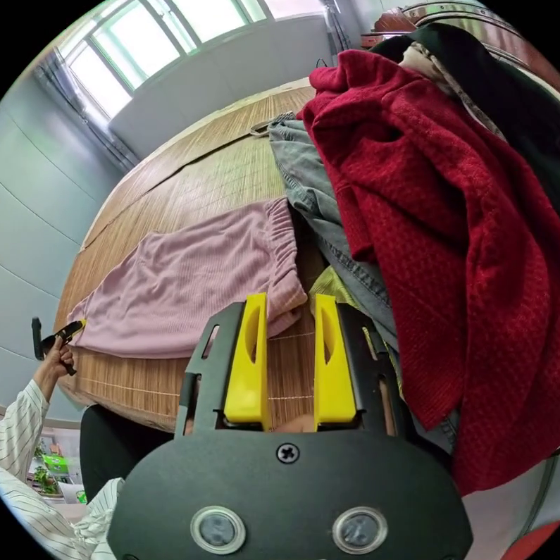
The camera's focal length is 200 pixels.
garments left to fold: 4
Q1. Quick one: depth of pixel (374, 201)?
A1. 18.9 cm.

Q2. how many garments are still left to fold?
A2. there are 4 garments left to fold.

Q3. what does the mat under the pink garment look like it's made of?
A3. bamboo or woven straw

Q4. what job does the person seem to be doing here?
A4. sorting or folding clothes

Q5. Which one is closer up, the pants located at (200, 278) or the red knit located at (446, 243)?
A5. The red knit.

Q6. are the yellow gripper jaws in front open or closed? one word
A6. open

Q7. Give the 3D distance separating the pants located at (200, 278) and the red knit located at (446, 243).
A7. 41.3 cm.

